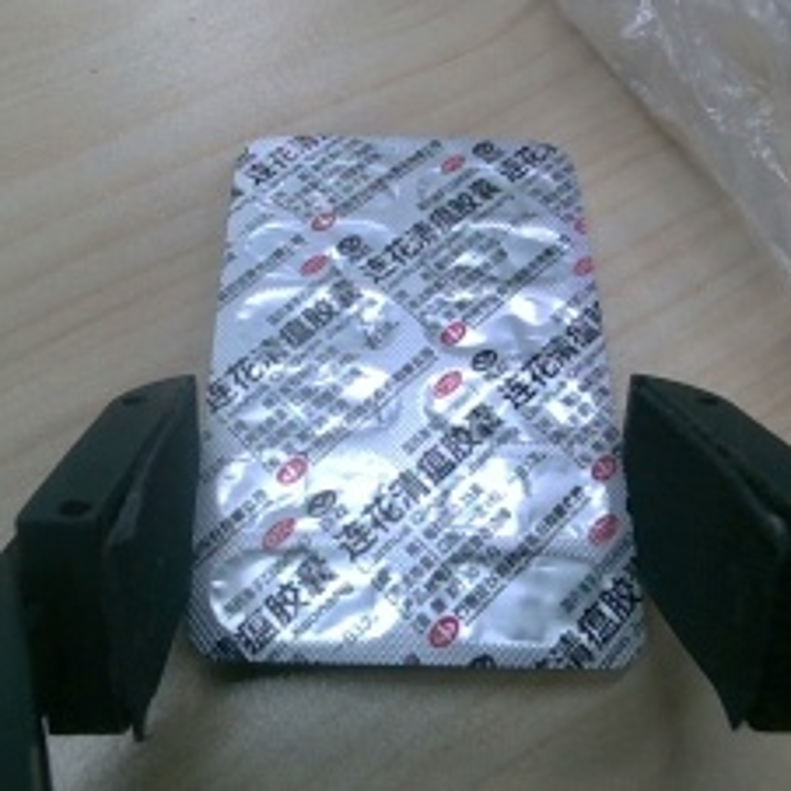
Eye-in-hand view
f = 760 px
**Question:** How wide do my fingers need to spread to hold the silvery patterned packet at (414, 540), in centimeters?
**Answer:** ~5.0 cm

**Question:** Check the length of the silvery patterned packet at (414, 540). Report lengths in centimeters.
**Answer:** ~7.8 cm

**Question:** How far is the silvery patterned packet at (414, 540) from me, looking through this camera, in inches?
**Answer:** ~3.4 in

